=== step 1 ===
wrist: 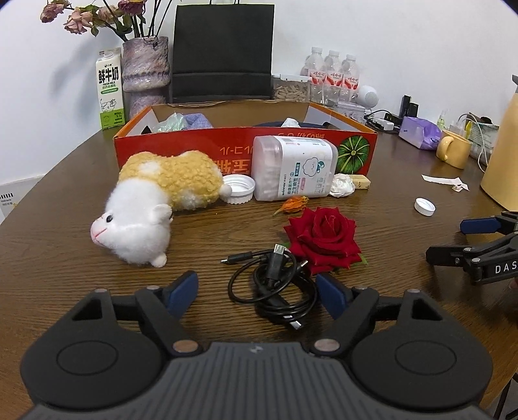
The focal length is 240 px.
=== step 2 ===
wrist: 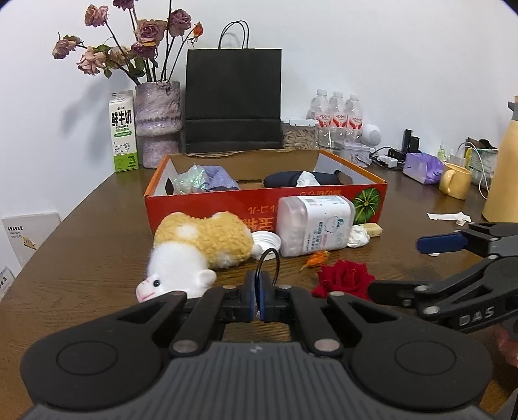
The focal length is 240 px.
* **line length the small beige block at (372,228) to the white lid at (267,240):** 6.3 inches.
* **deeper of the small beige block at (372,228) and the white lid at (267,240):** The small beige block.
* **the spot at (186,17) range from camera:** 16.1 inches.
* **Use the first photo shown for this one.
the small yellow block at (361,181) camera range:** 11.6 inches.
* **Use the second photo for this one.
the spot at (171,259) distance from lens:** 7.5 inches.
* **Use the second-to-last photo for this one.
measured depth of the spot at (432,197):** 12.0 inches.
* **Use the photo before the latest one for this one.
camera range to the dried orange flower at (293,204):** 9.4 inches.
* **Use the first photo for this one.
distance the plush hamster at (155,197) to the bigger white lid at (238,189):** 3.8 inches.
